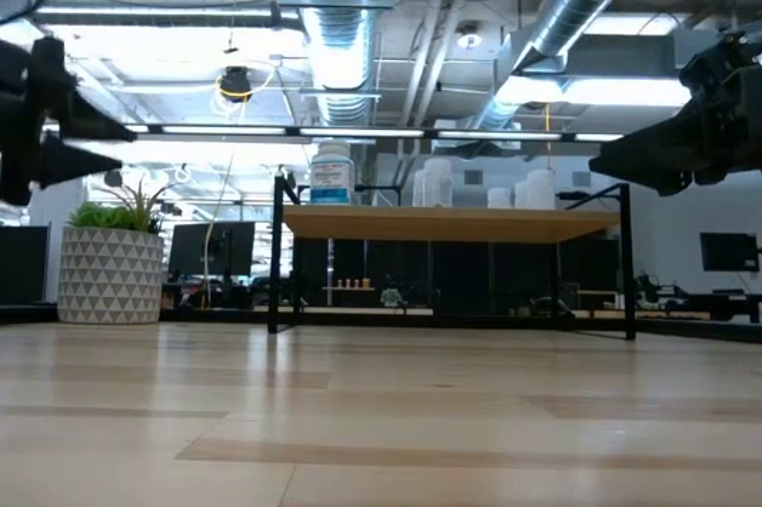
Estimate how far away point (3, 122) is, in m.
0.395
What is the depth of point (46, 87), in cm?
36.1
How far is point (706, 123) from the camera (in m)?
0.353
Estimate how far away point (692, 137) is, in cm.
37.4
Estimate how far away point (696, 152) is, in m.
0.365
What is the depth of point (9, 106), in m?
0.398
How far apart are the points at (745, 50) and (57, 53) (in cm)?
54.4
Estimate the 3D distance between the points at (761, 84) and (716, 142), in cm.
4.6
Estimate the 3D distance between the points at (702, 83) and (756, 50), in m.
0.050
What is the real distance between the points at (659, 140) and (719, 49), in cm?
9.2
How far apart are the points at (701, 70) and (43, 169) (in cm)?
60.7
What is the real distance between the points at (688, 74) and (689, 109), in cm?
8.4
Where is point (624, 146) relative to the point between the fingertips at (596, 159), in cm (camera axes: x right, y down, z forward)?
0.5, -0.4, -3.5
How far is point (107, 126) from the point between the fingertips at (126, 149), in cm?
4.2
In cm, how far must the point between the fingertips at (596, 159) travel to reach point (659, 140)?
5.4
